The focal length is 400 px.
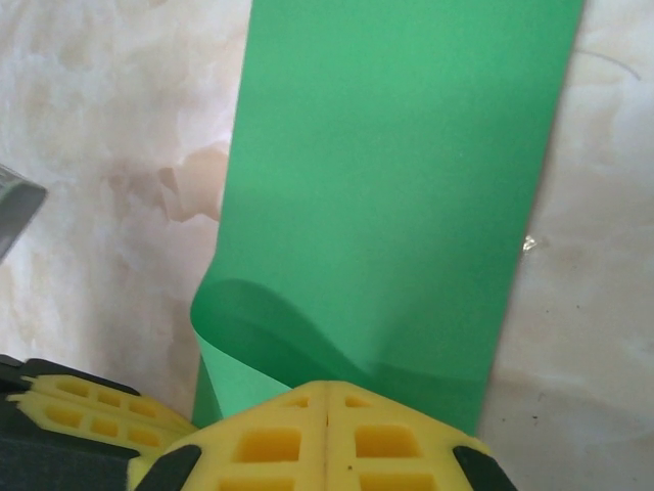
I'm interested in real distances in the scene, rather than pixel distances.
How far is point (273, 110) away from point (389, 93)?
3.9cm

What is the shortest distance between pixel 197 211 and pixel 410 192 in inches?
3.16

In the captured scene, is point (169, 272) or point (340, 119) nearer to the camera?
point (340, 119)

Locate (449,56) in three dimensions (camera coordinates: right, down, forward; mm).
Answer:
(29, -47, 96)

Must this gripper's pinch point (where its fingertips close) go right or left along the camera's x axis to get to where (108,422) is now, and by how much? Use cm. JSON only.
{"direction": "left", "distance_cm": 6.9}

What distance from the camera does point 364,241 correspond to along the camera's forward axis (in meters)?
0.109

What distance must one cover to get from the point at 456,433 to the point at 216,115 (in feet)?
0.399

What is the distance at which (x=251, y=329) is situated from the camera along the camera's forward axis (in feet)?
0.424

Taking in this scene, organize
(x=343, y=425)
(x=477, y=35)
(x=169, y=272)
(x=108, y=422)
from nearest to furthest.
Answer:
(x=343, y=425)
(x=477, y=35)
(x=108, y=422)
(x=169, y=272)

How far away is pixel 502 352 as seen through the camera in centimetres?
9.1

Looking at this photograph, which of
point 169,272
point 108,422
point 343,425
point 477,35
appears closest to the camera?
point 343,425

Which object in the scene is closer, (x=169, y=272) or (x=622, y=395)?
(x=622, y=395)

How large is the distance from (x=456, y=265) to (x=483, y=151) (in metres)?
0.027

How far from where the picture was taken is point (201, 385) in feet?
0.471

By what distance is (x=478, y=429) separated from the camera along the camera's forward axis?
94 millimetres

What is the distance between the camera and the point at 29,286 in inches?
8.66

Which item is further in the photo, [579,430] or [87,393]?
[87,393]

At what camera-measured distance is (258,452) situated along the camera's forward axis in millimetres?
72

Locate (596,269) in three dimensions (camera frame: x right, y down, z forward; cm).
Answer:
(5.5, 0.4, 8.1)

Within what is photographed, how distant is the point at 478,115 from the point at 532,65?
0.014 meters

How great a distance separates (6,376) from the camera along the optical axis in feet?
0.399

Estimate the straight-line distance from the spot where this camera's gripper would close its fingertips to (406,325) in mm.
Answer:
27

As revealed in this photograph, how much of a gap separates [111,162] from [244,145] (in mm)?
79

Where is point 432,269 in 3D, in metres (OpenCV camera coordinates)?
(0.026, 0.005, 0.099)

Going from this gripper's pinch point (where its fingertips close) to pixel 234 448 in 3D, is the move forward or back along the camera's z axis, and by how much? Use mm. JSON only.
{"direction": "back", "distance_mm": 29}

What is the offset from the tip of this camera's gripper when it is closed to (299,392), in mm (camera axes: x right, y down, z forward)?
(-6, -6, -10)

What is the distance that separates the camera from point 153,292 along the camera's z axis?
0.159 m
